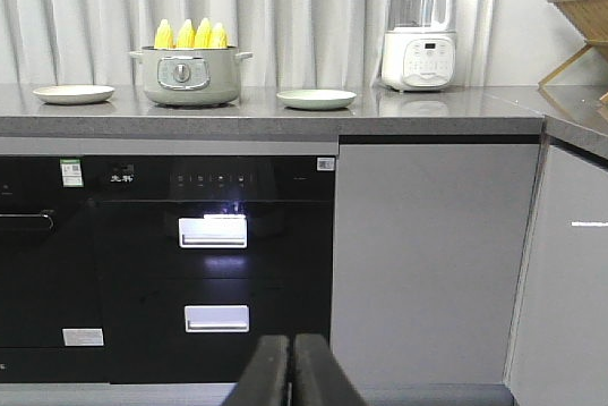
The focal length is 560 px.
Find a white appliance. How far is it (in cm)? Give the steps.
Pixel: (420, 39)
Endpoints: (385, 36), (455, 36)
Apparent size = 455 − 385 = 70 px
Actual size ≈ 20.0 cm
Depth = focal length × actual size ÷ apparent size = 560 × 20.0 ÷ 70 = 160.0 cm
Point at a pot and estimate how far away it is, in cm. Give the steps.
Pixel: (186, 77)
Endpoints: (190, 49), (190, 106)
Apparent size = 106 − 49 = 57 px
Actual size ≈ 12.7 cm
Depth = focal length × actual size ÷ apparent size = 560 × 12.7 ÷ 57 = 124.8 cm
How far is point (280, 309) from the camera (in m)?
1.450
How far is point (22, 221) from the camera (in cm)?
133.3
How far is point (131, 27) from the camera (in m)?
1.810
